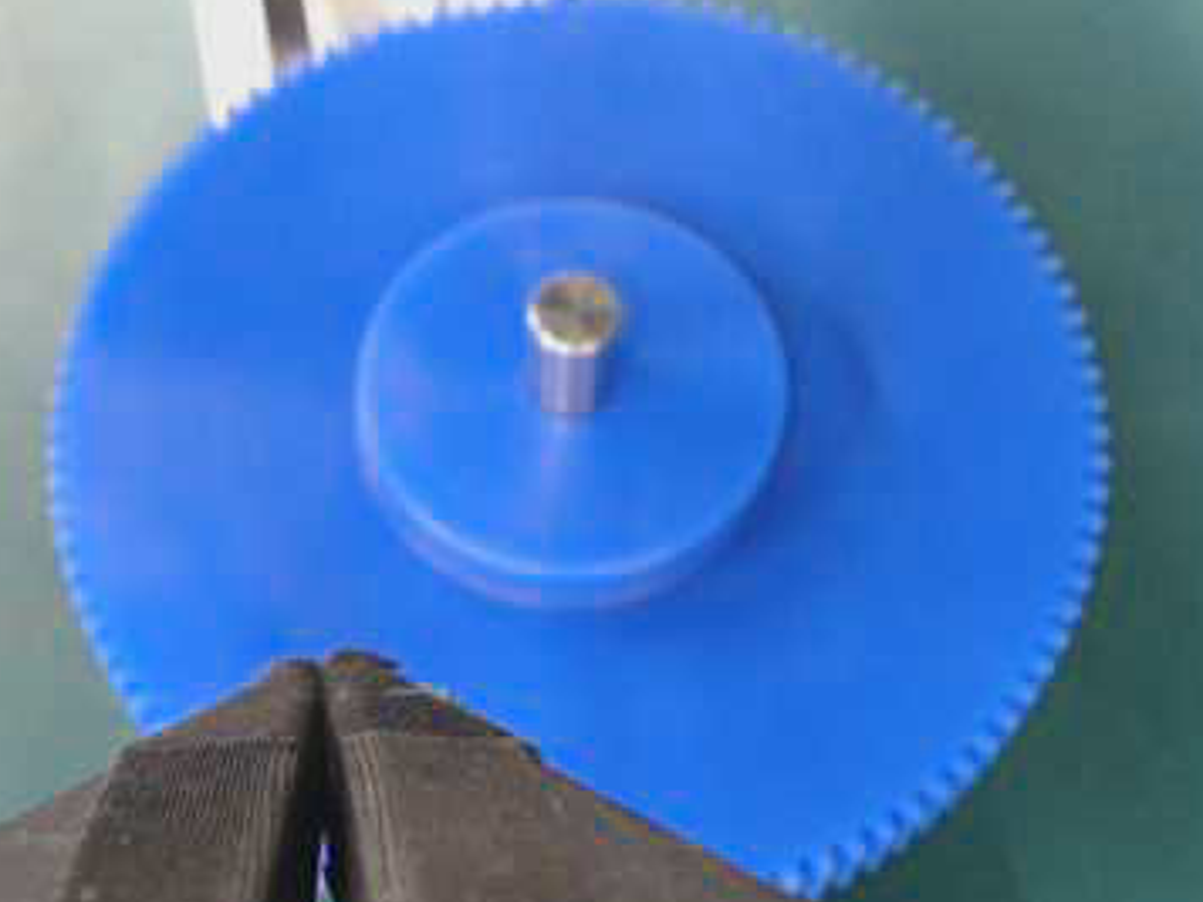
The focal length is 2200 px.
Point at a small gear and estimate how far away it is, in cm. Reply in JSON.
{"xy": [593, 359], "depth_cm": 27.7}
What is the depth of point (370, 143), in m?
0.319
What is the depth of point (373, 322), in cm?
30.0
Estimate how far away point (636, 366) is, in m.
0.295
